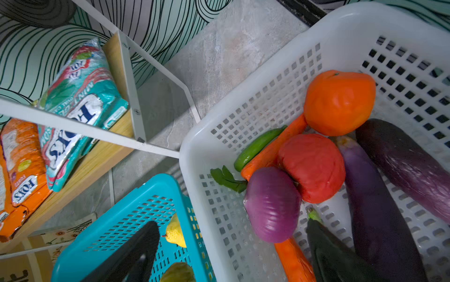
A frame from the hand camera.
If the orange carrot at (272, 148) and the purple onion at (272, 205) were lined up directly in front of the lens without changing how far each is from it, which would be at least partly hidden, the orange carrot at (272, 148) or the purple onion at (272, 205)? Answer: the orange carrot
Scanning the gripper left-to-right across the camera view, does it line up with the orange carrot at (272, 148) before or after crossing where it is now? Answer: after
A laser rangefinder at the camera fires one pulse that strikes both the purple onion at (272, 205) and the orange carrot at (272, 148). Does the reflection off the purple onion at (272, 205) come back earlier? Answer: yes
